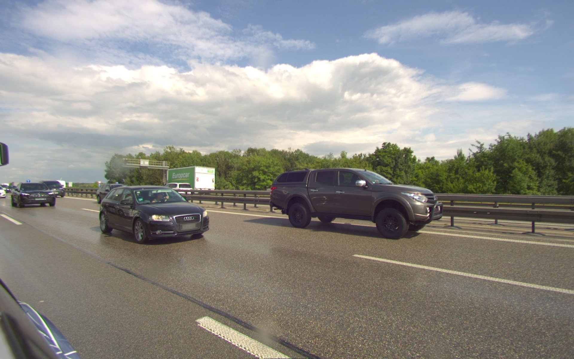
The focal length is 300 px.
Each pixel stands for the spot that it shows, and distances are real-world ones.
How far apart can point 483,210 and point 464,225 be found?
4.45ft

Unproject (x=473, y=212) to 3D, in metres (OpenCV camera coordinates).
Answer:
(5.68, 0.98, 8.86)

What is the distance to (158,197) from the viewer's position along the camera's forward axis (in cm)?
902

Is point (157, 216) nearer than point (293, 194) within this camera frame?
Yes

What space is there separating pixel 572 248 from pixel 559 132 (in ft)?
224

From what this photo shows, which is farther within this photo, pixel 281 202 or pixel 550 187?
pixel 550 187

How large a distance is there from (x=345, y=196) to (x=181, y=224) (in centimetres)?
453

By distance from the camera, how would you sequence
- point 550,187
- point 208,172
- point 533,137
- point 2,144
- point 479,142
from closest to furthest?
point 2,144
point 208,172
point 550,187
point 479,142
point 533,137

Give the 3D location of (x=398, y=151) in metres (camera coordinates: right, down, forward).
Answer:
(23.87, -5.45, 61.11)

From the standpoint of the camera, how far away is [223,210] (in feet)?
53.0

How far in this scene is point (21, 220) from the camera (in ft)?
41.4

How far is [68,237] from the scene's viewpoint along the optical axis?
8304 mm

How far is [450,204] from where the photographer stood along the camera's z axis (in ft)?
37.2

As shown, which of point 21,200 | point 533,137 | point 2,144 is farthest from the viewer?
point 533,137

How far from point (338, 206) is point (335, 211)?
8.0 inches

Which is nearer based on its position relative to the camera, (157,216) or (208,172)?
(157,216)

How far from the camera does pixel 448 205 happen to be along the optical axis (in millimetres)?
11327

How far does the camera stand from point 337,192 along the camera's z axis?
8547 mm

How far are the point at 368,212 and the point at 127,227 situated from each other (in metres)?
6.34

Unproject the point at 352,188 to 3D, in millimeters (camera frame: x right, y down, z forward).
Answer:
(1947, 278, 8240)

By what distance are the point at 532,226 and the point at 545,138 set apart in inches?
2158

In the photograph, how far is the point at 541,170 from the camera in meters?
42.3

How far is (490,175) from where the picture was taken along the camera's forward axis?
138 feet
